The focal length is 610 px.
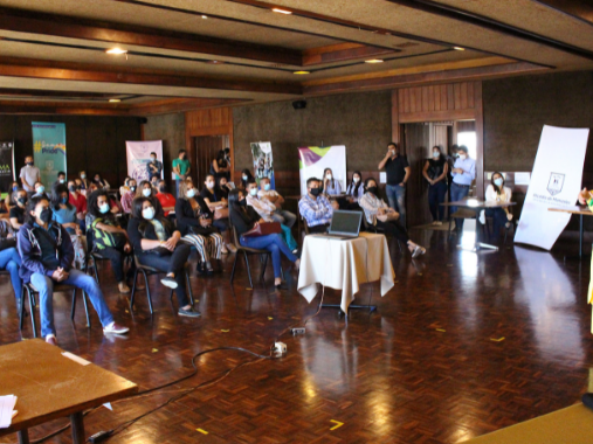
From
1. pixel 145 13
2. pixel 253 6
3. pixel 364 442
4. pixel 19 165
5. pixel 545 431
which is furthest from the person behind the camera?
pixel 19 165

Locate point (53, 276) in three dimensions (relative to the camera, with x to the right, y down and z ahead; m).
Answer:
(-2.16, 0.48, 5.50)

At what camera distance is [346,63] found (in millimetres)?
9778

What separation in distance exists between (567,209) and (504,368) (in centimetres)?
457

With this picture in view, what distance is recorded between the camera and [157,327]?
579cm

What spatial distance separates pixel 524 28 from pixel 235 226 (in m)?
3.94

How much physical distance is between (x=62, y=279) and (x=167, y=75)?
5.63 m

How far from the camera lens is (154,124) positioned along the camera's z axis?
17426 millimetres

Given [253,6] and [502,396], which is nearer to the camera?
[502,396]

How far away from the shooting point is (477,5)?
522 cm

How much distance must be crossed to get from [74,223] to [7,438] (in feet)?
15.1

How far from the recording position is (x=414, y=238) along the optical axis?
35.0 ft

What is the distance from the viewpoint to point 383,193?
41.0ft

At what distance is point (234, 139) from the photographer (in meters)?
15.4

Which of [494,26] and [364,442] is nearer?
[364,442]

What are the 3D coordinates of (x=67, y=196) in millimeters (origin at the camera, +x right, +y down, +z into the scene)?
(-3086, -339, 8330)

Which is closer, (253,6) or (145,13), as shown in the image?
(253,6)

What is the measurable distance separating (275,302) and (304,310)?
50cm

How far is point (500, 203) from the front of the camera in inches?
364

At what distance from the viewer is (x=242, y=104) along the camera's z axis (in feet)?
48.2

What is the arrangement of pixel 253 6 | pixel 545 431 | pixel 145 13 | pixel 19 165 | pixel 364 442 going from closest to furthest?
pixel 545 431 < pixel 364 442 < pixel 253 6 < pixel 145 13 < pixel 19 165

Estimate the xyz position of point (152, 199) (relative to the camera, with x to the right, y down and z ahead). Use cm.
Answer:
(-154, -25, 660)

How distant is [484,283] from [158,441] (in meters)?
4.69
